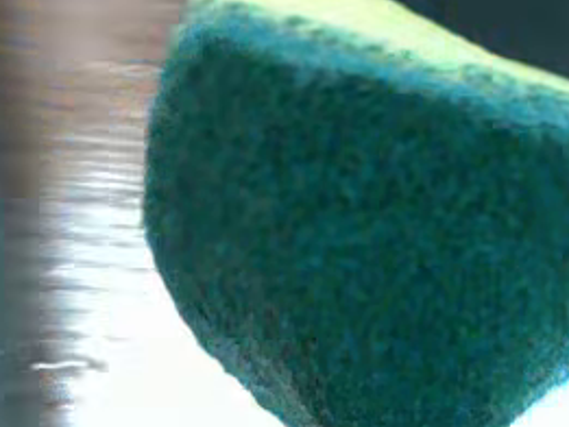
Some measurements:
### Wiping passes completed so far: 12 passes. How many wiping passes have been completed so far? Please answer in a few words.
12 passes

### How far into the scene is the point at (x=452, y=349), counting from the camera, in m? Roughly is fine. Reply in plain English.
I'd estimate 0.07 m.

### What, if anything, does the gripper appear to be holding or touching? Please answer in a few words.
Apparently a green and yellow sponge

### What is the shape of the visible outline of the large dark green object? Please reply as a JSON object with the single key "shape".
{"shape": "angular with blunt corners"}

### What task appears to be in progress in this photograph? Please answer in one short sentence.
A sponge appears to be being handled, possibly to wipe a surface.

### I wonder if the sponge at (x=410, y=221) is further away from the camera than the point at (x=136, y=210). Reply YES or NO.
NO

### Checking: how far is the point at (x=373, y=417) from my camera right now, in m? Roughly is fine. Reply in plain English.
Depth: 0.07 m.

